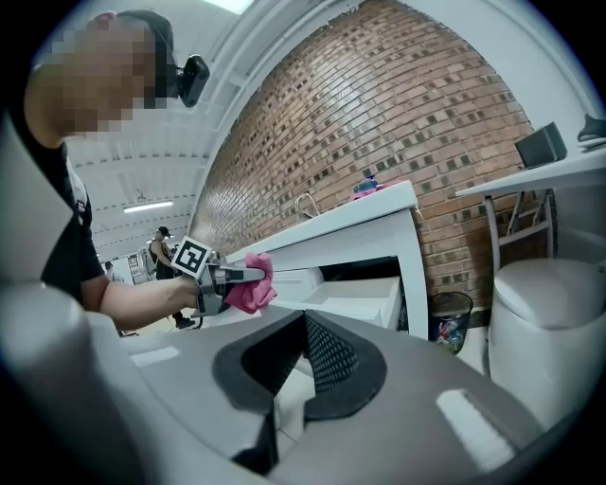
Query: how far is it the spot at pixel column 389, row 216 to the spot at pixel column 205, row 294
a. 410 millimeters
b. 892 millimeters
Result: a. 410 millimeters
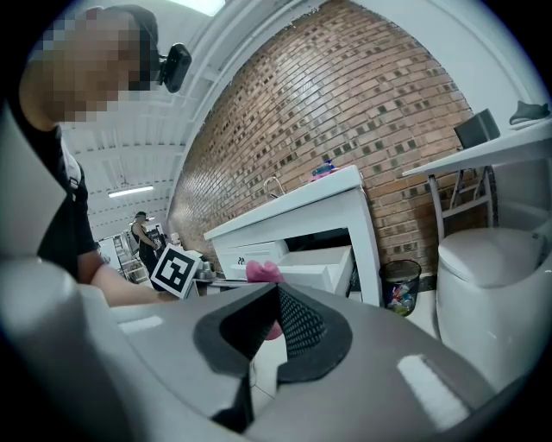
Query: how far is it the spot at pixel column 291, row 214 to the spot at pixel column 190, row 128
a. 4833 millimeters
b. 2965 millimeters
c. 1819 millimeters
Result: b. 2965 millimeters
